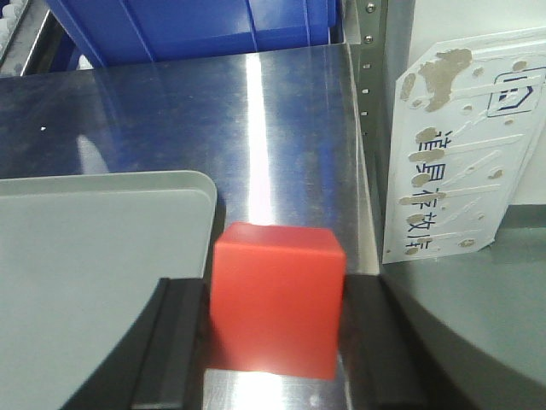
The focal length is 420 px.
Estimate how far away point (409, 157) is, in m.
0.887
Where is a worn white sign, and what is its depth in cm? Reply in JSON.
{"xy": [469, 117], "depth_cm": 81.8}
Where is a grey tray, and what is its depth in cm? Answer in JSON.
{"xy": [90, 243], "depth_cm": 35.9}
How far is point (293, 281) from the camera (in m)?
0.102
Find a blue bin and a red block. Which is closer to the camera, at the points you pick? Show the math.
Blue bin: at (116, 32), depth ≈ 51.9 cm
Red block: at (277, 275), depth ≈ 10.2 cm
Comparison: 10.2 < 51.9
Closer to the camera: red block
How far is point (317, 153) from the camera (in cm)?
39.4
